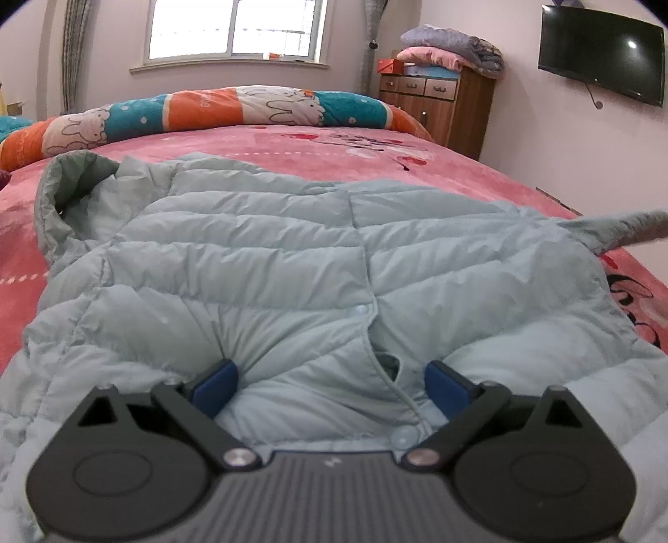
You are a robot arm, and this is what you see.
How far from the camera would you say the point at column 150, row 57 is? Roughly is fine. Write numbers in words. One hundred forty-four centimetres.
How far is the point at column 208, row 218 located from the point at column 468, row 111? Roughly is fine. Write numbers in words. One hundred sixty-nine centimetres.
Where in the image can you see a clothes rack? No clothes rack visible.
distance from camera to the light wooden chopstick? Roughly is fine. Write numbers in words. No light wooden chopstick visible.
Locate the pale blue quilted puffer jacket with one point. column 259, row 267
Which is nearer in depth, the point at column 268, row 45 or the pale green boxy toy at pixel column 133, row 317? Not visible.
